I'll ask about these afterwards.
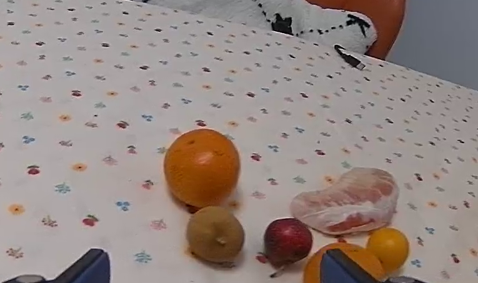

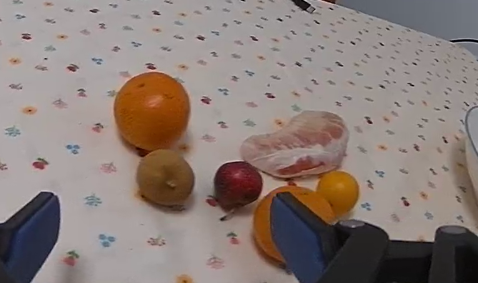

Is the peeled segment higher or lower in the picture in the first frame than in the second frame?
lower
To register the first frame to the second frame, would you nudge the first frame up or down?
up
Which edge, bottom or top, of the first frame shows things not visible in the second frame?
top
